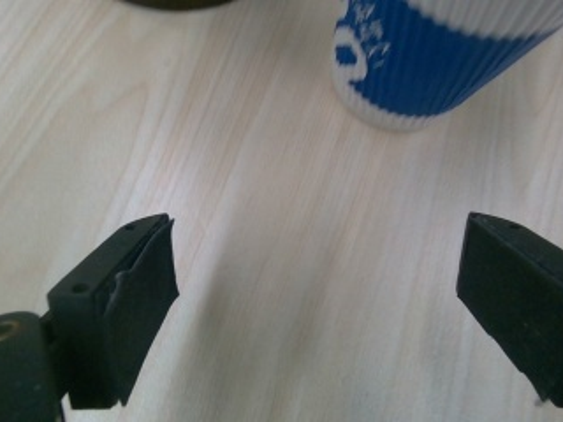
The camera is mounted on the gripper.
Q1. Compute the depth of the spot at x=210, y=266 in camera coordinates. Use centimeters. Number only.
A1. 14.3

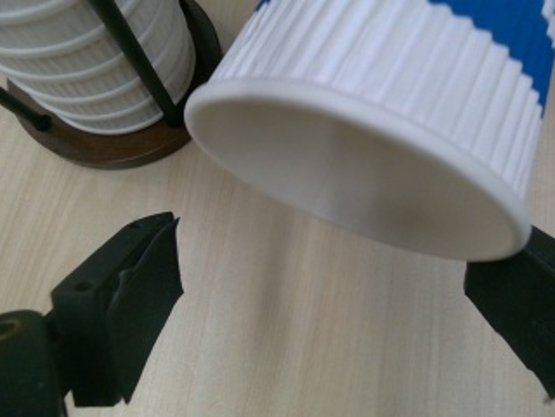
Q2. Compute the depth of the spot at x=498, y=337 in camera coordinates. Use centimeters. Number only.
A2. 17.1

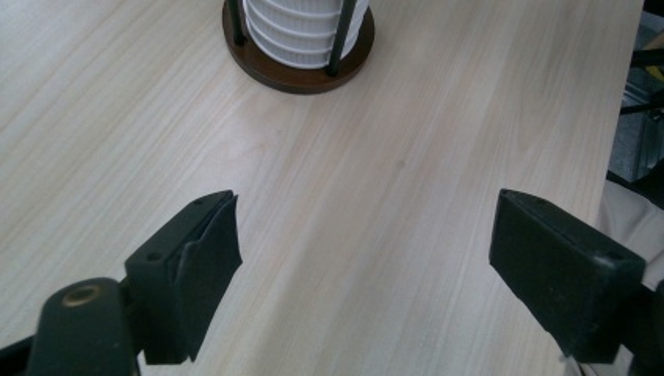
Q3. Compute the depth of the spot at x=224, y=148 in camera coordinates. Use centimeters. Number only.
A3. 21.5

